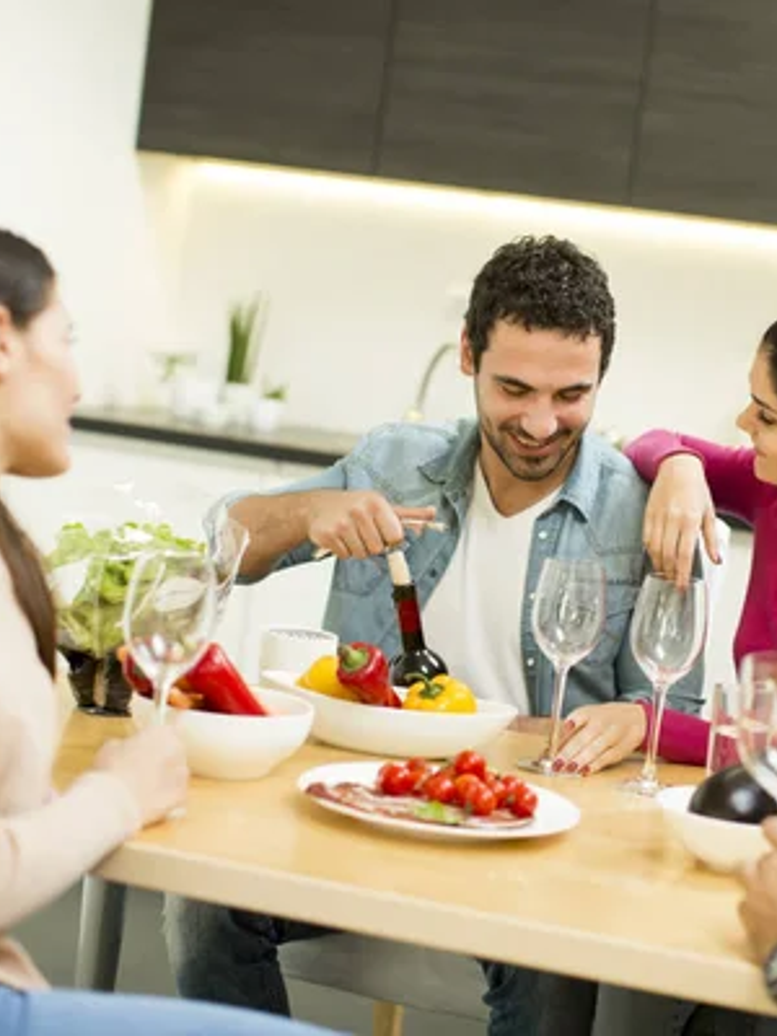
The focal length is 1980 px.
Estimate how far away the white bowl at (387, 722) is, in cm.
210.5
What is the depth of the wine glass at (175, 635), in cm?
177.1
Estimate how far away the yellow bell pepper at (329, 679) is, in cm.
217.0
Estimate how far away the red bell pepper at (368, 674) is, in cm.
212.1
